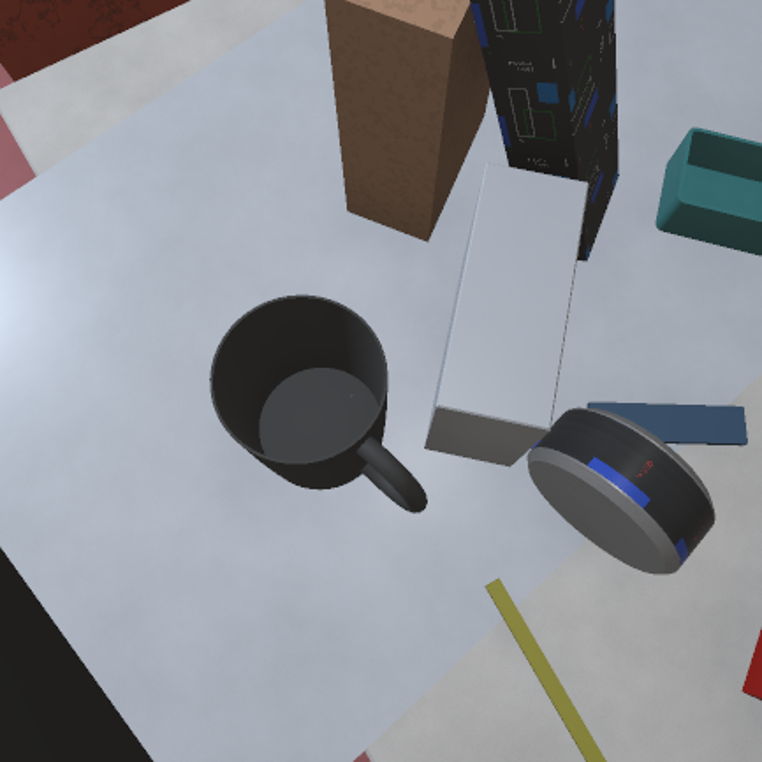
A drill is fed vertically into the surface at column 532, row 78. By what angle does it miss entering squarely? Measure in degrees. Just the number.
90
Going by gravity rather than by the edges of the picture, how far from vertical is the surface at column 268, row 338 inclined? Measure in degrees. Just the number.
1
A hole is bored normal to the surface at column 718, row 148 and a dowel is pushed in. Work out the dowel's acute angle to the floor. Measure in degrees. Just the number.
0
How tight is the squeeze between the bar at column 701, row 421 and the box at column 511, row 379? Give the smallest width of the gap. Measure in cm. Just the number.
3.7
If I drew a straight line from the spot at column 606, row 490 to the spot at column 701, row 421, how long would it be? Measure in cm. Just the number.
12.3
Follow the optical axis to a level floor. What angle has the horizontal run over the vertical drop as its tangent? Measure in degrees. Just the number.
17
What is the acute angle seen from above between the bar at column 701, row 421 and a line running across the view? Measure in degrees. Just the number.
2
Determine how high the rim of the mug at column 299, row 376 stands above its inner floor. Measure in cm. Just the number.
8.8
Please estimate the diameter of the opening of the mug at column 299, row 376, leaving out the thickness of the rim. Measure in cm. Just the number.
7.1
